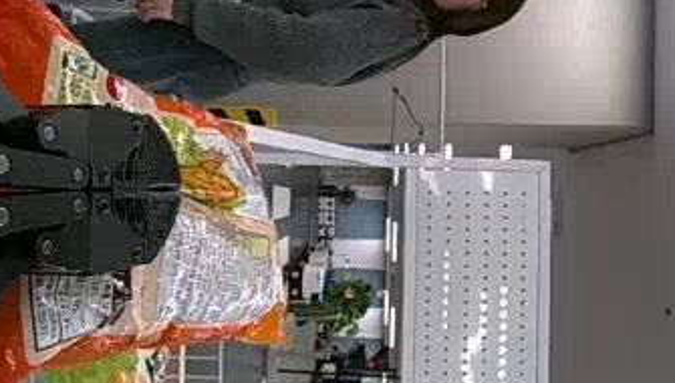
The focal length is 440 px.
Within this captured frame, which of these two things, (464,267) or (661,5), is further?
(661,5)

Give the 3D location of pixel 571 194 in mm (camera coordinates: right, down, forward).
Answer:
(1562, 20, 2947)

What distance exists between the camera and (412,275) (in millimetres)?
585

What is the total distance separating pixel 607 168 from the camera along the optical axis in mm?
2561

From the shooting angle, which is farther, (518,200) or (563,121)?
(563,121)

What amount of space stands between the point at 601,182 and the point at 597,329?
0.885 meters

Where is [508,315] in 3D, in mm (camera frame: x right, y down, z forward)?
(229, 166, 588)

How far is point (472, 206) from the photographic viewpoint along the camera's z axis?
58.7 cm

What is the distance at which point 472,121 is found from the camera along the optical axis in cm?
221.0

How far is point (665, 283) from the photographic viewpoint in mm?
2104

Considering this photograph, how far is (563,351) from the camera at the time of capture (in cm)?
300.9

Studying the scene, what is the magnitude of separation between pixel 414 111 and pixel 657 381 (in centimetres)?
176.9

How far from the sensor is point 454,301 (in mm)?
588

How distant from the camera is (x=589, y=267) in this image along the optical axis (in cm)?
273.7

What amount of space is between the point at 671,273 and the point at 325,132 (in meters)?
1.814

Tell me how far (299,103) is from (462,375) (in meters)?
1.837

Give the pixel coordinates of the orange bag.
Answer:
(222, 277)

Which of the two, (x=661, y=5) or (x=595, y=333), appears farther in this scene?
(x=595, y=333)
